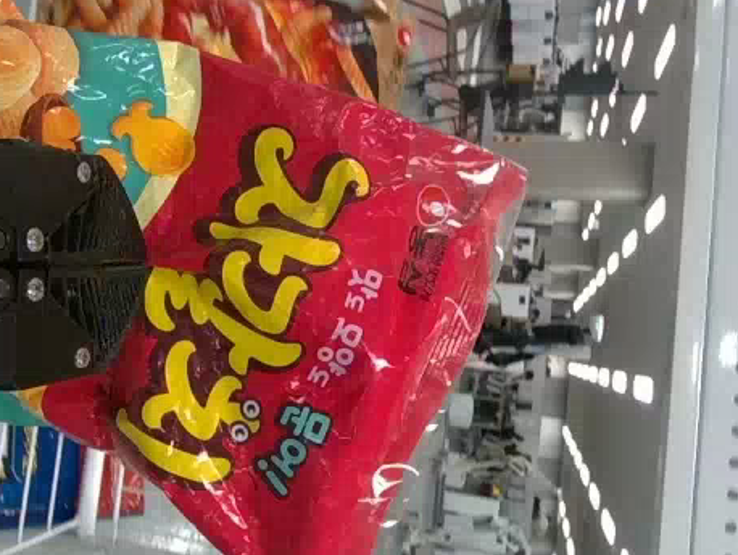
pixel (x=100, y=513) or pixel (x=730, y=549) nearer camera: Pixel (x=730, y=549).
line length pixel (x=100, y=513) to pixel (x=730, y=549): 37.6 centimetres.
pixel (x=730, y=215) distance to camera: 33.0 centimetres.
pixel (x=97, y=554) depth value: 39.9 centimetres.
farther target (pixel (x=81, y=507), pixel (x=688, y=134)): Pixel (x=81, y=507).
